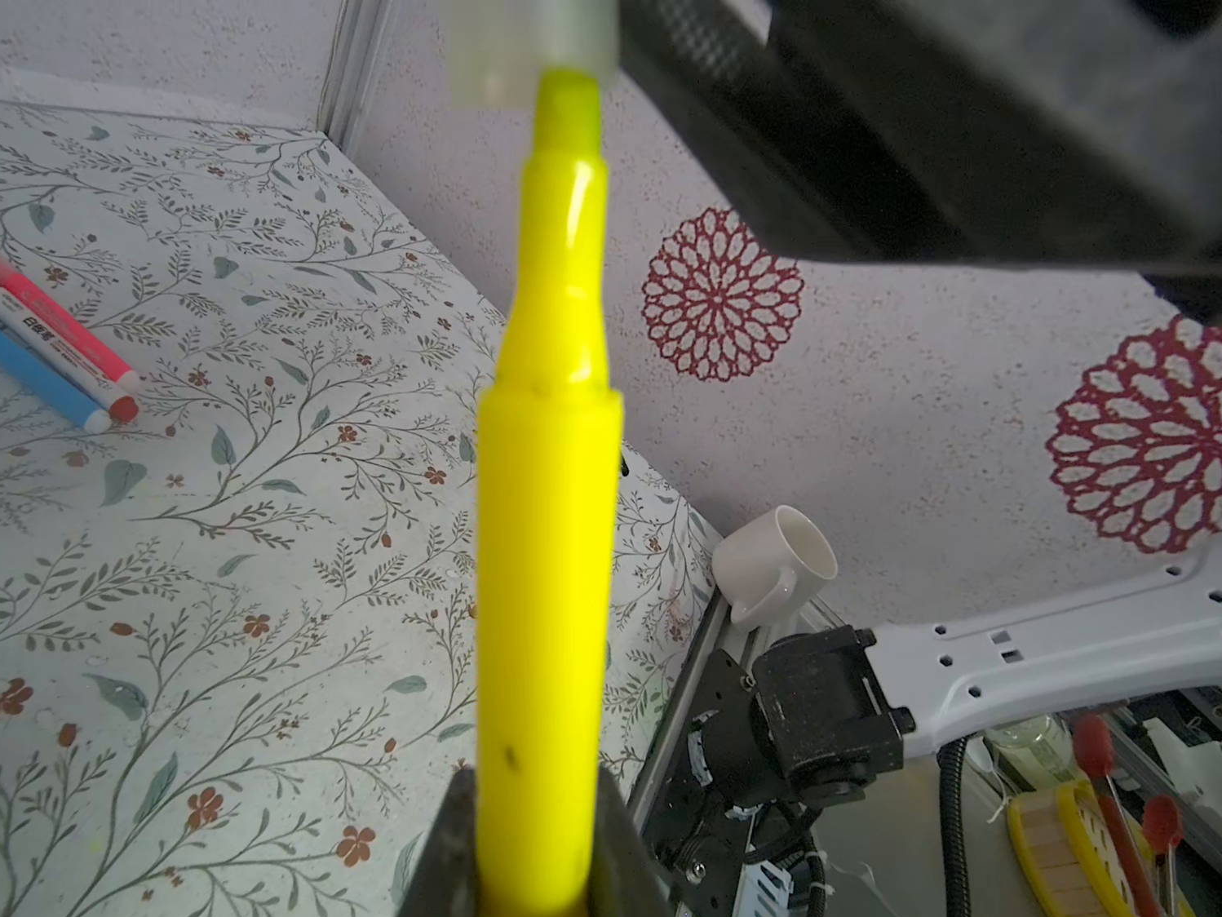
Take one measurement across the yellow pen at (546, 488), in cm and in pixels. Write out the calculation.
Physical span ≈ 1.5 cm
Opposite edges: (478, 489), (619, 488)
Span in the image = √((619 − 478)² + (489 − 488)²) = 141 px
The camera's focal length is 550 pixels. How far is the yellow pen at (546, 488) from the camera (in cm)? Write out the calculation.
Depth = focal length × physical span / span in the image = 550 × 1.5 / 141 = 5.9 cm
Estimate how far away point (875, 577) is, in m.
0.614
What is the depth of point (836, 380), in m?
0.563
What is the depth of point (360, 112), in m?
0.730
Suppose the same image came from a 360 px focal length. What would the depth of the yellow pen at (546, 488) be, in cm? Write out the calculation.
Depth = focal length × physical span / span in the image = 360 × 1.5 / 141 = 3.8 cm
